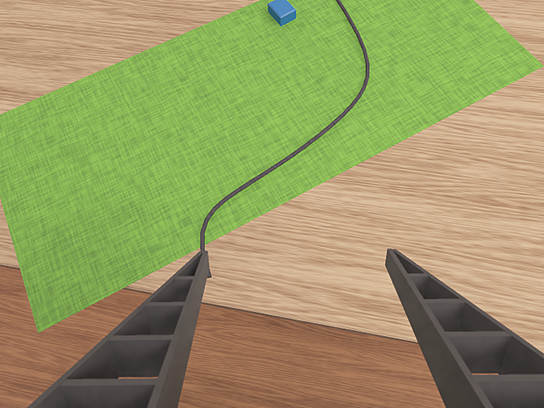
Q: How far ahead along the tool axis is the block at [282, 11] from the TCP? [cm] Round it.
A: 38 centimetres
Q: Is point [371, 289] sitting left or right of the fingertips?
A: right
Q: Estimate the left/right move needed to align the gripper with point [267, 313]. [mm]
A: 15 millimetres to the left
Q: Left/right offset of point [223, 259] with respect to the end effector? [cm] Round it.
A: 6 centimetres to the left
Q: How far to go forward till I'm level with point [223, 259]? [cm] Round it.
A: 17 centimetres
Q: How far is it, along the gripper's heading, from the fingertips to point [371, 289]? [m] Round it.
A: 0.14 metres
